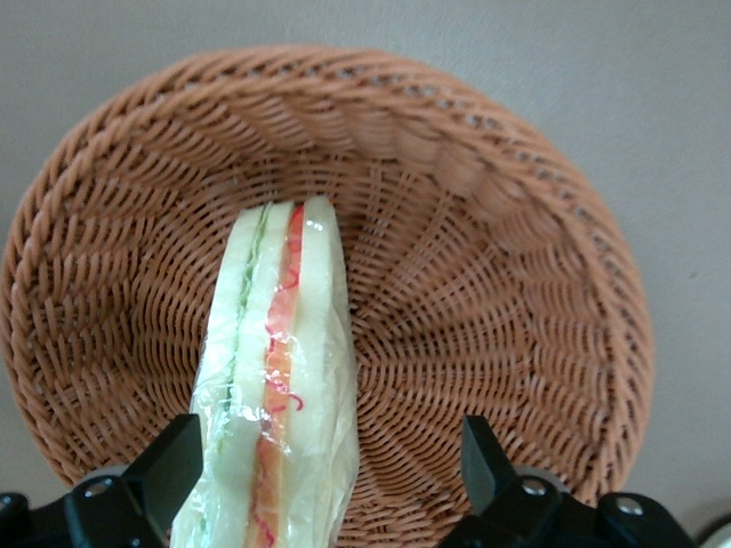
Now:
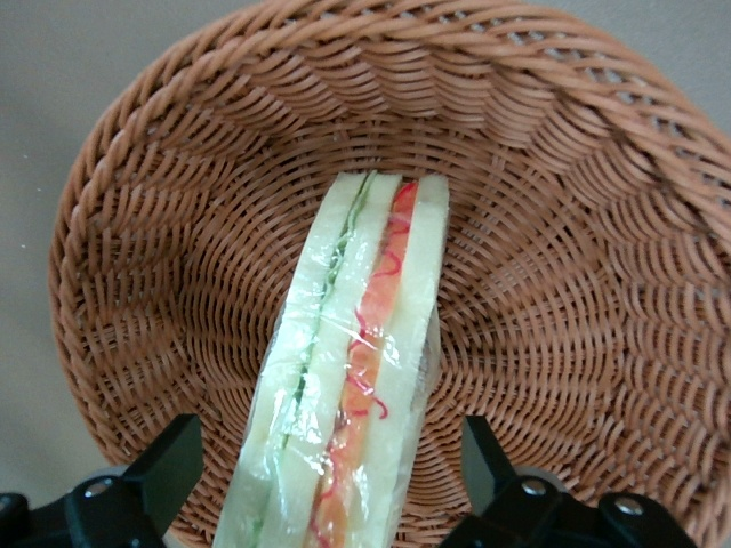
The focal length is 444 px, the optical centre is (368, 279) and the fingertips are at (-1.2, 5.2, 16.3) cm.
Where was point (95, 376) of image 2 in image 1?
[64, 435]
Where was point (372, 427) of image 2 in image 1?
[291, 418]
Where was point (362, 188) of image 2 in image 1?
[261, 219]
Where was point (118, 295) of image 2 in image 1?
[72, 356]
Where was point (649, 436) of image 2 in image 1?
[563, 384]
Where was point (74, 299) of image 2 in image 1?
[30, 368]
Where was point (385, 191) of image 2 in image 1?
[280, 217]
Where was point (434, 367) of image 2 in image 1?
[346, 359]
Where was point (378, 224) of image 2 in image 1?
[276, 247]
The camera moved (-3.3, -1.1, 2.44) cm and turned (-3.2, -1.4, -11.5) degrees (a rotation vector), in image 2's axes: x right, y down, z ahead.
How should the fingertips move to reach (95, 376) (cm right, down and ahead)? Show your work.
In image 1: (64, 435)
Lens distortion: small
Without the rotation = (64, 435) rotated by (3.2, 1.4, 11.5) degrees = (62, 345)
Shift in x = 62 − 95 = -33 px
Pixels from centre = 62 − 368 = -306 px
Depth = (focal length × move right − pixels from centre × move ahead) ÷ shift = (444 × (-3.3) − (-306) × 2.44) ÷ (-33) = (-1465.2 − (-746.64)) ÷ (-33) = -718.56 ÷ (-33) = 21.8 cm
Right of the camera = (x − centre x) × depth ÷ focal length = (95 − 368) × 21.8 ÷ 444 = -13.4 cm
Down from the camera = (y − centre y) × depth ÷ focal length = (376 − 279) × 21.8 ÷ 444 = 4.8 cm
Offset = (right, down, depth) − fingertips = (-13.4, 4.8, 21.8) − (-1.2, 5.2, 16.3) = (-12.2, -0.4, 5.5) cm
Is that point where the fingertips would close? no
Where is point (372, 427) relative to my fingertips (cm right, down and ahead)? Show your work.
In image 1: (291, 418)
Lens distortion: small
Without the rotation = (291, 418) rotated by (3.2, 1.4, 11.5) degrees = (280, 374)
Shift in x = 280 − 372 = -92 px
Pixels from centre = 280 − 368 = -88 px
Depth = (focal length × move right − pixels from centre × move ahead) ÷ shift = (444 × (-3.3) − (-88) × 2.44) ÷ (-92) = (-1465.2 − (-214.72)) ÷ (-92) = -1250.48 ÷ (-92) = 13.6 cm
Right of the camera = (x − centre x) × depth ÷ focal length = (372 − 368) × 13.6 ÷ 444 = 0.1 cm
Down from the camera = (y − centre y) × depth ÷ focal length = (427 − 279) × 13.6 ÷ 444 = 4.5 cm
Offset = (right, down, depth) − fingertips = (0.1, 4.5, 13.6) − (-1.2, 5.2, 16.3) = (1.3, -0.7, -2.7) cm
Is that point where the fingertips would close? maybe
